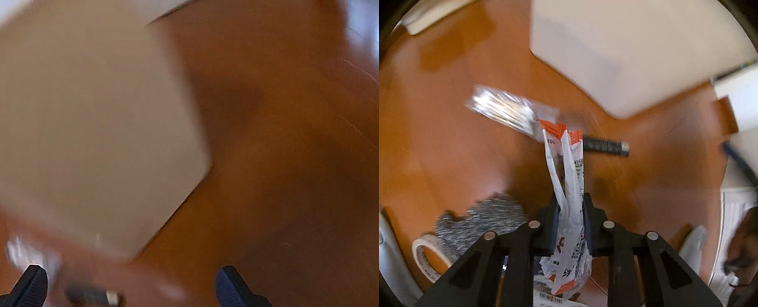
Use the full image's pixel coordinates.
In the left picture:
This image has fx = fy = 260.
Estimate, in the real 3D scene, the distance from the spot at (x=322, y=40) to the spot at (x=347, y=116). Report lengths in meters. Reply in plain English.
The estimated distance from the spot at (x=347, y=116) to the spot at (x=322, y=40) is 0.19 m.

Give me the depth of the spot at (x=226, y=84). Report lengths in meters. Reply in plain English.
In this image, the depth of the spot at (x=226, y=84) is roughly 0.37 m.

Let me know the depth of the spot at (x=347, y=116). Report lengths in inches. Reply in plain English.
The camera is separated from the spot at (x=347, y=116) by 11 in.

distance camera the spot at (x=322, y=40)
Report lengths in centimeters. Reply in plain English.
The estimated depth of the spot at (x=322, y=40) from the camera is 39 cm.

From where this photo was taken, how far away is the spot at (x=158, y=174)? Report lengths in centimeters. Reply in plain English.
In camera coordinates, the spot at (x=158, y=174) has a depth of 22 cm.

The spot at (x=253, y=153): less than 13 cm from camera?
Nope

